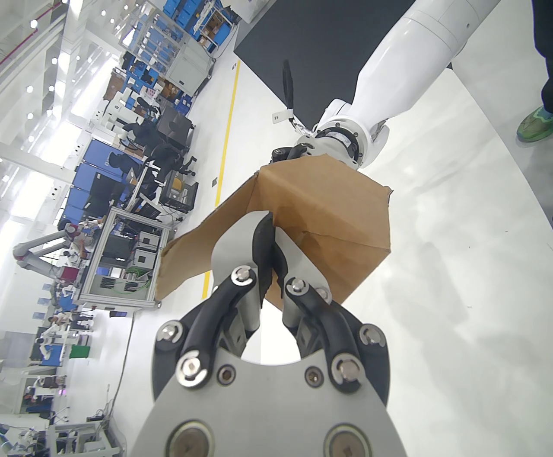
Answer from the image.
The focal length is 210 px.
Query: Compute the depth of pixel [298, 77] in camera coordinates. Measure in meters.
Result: about 0.948 meters
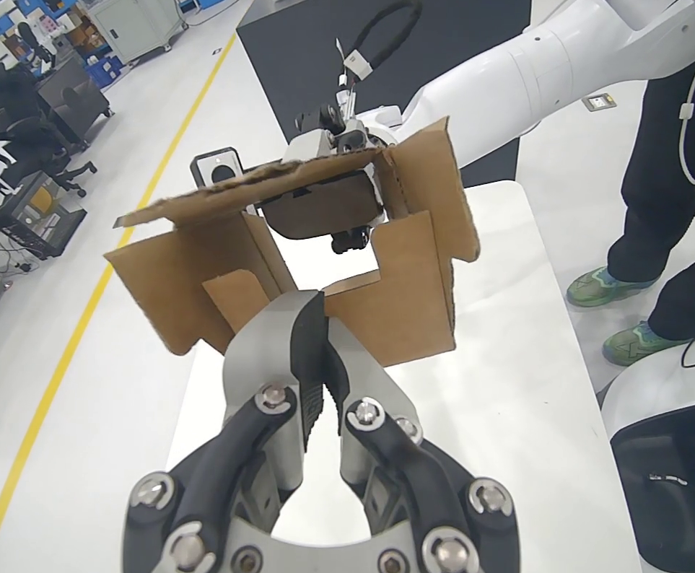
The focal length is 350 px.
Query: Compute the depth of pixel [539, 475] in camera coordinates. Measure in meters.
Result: about 0.372 meters
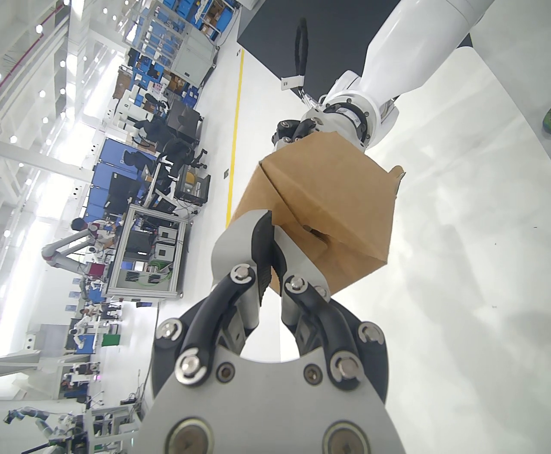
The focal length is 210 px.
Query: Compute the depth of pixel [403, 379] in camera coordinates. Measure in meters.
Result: about 0.346 meters
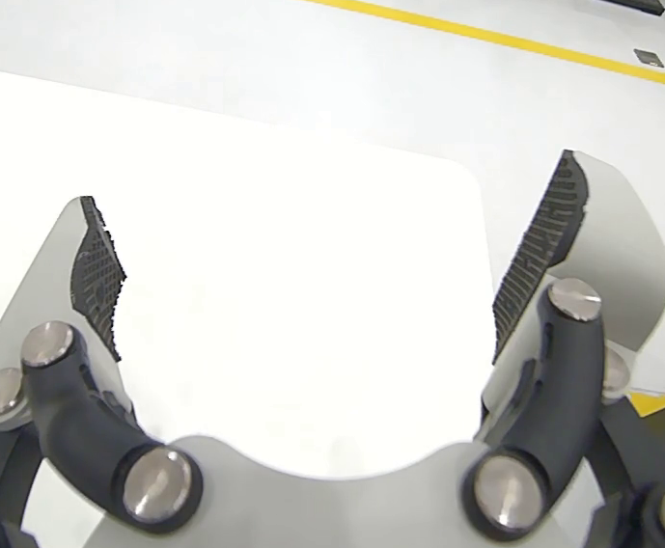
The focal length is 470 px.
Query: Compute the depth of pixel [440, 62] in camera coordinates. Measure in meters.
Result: about 1.604 meters
